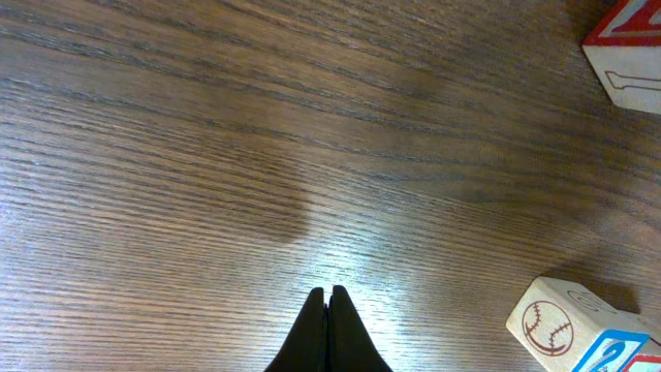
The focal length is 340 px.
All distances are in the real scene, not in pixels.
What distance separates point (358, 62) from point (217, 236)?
0.211 feet

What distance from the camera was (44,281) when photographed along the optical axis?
92 millimetres

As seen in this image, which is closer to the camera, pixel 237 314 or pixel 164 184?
pixel 164 184

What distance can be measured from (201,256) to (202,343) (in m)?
0.035

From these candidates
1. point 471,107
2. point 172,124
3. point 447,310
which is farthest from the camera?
point 447,310

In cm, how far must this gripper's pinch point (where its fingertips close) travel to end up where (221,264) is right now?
3.6

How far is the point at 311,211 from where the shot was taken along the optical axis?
10.4 cm

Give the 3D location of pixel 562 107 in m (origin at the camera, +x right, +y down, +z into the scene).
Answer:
(0.079, -0.027, 0.114)

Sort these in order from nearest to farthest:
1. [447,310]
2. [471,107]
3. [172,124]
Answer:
[172,124] → [471,107] → [447,310]

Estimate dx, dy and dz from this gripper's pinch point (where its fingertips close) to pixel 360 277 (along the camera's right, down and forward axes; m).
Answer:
(0.011, -0.001, 0.025)

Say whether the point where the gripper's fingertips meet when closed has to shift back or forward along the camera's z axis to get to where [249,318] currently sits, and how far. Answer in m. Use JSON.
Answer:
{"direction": "forward", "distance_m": 0.019}

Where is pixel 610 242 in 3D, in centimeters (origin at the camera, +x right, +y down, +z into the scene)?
(12.6, 2.5, 15.0)

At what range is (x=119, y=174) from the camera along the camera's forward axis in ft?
0.282

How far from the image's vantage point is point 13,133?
0.252 ft

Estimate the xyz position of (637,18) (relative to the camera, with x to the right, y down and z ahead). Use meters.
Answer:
(0.086, -0.047, 0.093)

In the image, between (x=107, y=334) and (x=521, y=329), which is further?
(x=521, y=329)

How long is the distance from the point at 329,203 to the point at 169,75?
0.056 meters

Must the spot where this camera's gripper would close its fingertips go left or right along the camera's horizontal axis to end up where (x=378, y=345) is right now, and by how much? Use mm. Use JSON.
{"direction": "right", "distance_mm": 20}

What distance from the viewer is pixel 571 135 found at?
120mm

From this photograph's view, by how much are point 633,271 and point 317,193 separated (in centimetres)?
16.9

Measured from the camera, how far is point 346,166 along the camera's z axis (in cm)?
10.2

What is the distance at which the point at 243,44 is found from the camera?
0.269ft

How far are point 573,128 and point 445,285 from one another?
0.074 m

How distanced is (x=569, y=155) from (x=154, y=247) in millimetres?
145

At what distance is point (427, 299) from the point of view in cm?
13.3

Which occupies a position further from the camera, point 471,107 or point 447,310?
point 447,310

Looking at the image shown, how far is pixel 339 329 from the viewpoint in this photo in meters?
0.070
